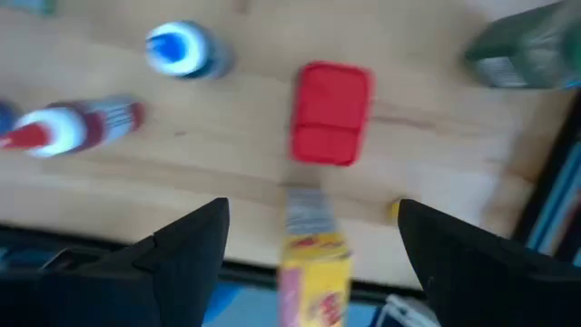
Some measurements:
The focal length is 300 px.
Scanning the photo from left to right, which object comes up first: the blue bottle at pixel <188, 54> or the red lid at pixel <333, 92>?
The blue bottle

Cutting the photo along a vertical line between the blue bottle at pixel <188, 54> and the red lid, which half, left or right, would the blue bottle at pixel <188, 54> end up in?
Left

